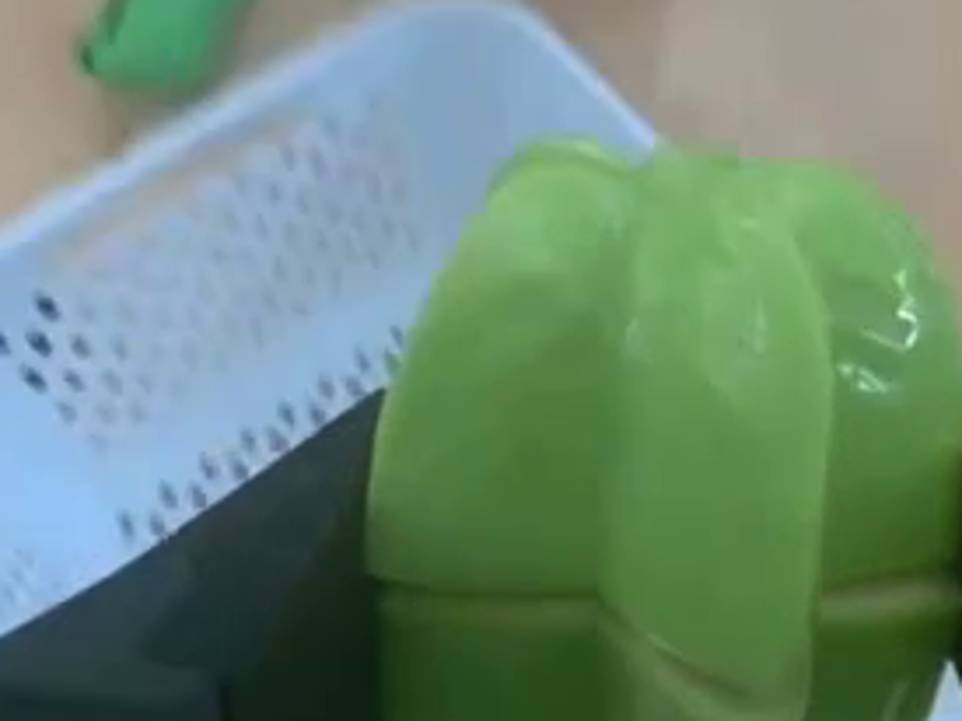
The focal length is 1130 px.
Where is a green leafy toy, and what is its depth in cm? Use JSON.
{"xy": [676, 418], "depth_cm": 8.0}
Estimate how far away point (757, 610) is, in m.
0.078
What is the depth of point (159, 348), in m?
0.251
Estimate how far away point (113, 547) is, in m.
0.261
